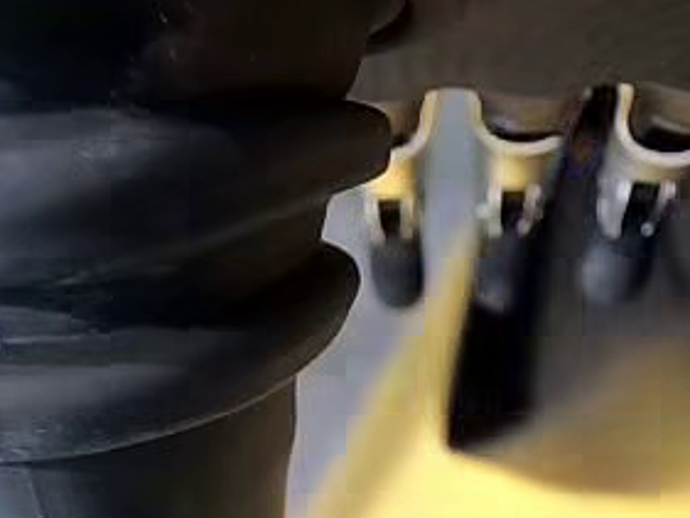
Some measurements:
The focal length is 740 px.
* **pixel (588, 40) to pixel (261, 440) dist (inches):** 2.3
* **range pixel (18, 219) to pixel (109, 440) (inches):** 0.7
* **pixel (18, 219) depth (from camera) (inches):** 2.2
